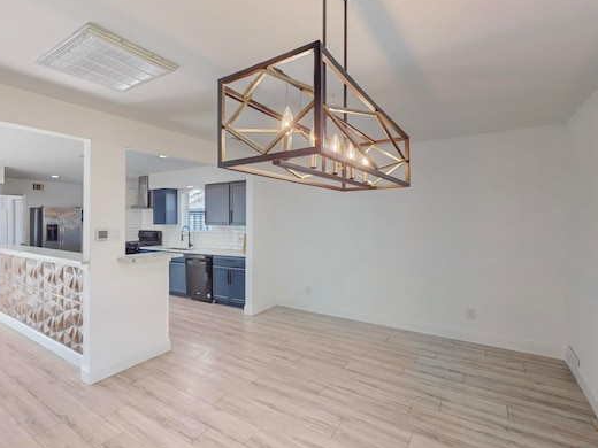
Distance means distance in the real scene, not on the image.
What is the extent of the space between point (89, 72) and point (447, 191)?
12.4 feet

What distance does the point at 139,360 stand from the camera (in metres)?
3.08

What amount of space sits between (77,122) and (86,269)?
1.30 m

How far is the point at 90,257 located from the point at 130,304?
0.64 metres

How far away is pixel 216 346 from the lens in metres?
3.50

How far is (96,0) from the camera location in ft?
4.38

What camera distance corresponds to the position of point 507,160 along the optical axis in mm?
3457

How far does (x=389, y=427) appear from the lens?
218cm

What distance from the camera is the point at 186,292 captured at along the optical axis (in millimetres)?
5554

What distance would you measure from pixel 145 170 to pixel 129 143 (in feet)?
11.3

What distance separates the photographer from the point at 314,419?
7.39ft

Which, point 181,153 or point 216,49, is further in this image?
point 181,153

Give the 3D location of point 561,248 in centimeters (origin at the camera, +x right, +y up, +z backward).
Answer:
(276, -26, -323)

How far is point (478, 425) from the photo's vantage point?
7.26 ft

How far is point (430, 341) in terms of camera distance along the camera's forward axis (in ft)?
12.0

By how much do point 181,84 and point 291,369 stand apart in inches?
106

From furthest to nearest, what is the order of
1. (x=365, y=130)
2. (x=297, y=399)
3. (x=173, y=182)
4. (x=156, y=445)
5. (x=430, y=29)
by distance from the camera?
(x=173, y=182) → (x=365, y=130) → (x=297, y=399) → (x=156, y=445) → (x=430, y=29)

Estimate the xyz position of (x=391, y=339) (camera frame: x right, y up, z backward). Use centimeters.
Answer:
(112, -141, -373)

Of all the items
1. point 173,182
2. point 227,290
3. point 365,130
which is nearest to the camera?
point 365,130

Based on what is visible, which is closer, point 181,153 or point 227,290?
point 181,153

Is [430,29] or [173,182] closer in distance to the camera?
[430,29]

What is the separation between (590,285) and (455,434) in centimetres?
167

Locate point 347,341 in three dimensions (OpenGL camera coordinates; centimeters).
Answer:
(58, -141, -365)
